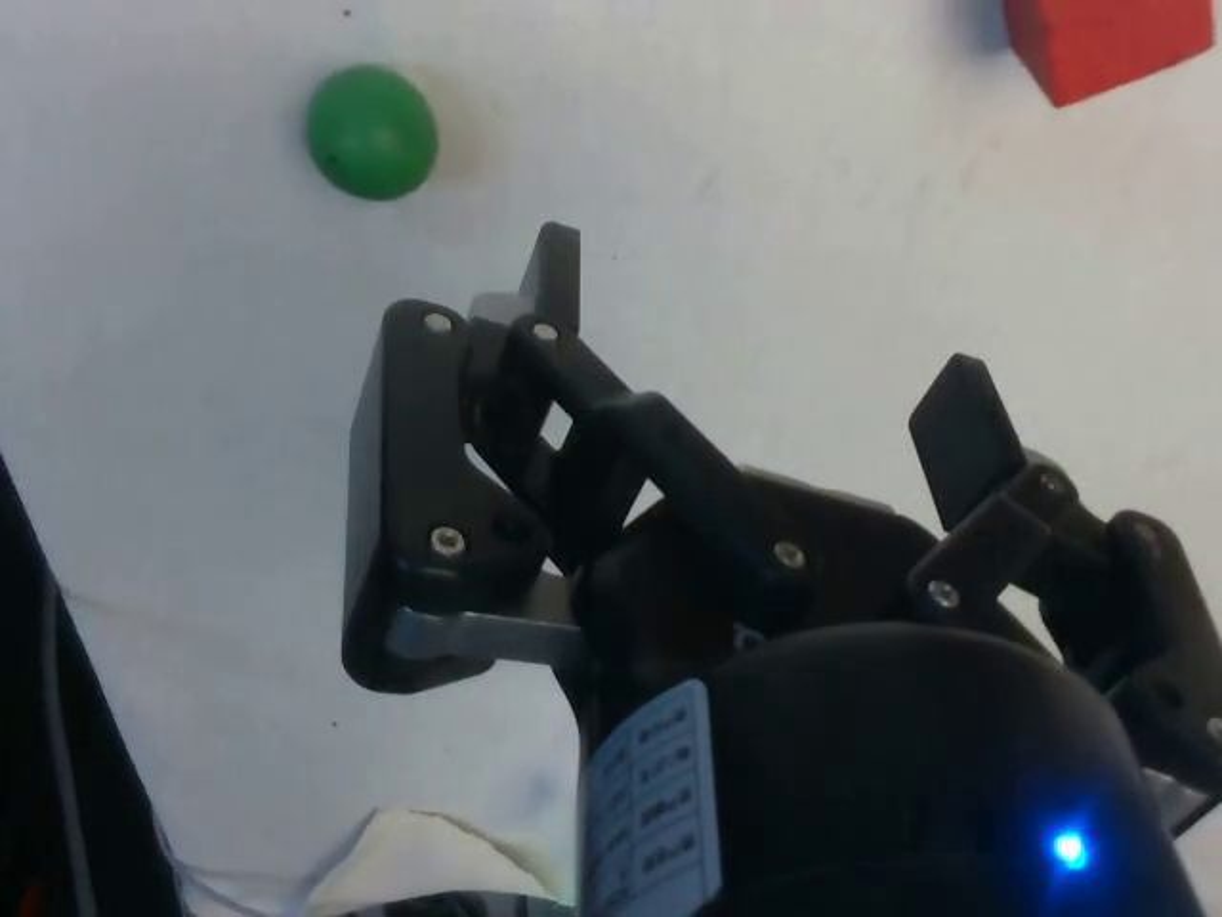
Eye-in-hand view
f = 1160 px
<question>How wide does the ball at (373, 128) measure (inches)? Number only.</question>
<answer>1.7</answer>
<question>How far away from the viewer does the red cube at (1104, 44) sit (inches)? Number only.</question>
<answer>14.0</answer>
